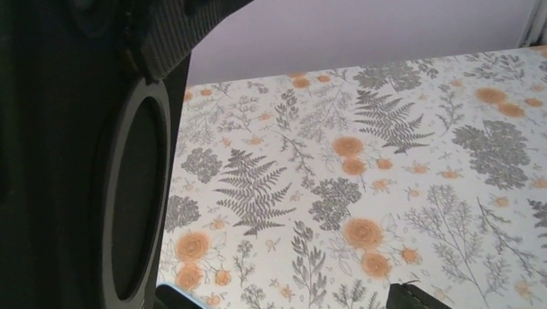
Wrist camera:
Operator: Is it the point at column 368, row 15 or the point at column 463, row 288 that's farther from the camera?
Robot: The farther one is the point at column 368, row 15.
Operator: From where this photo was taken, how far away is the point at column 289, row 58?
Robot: Close to 74.1 centimetres.
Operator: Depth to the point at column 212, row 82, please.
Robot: That's 76.7 centimetres.
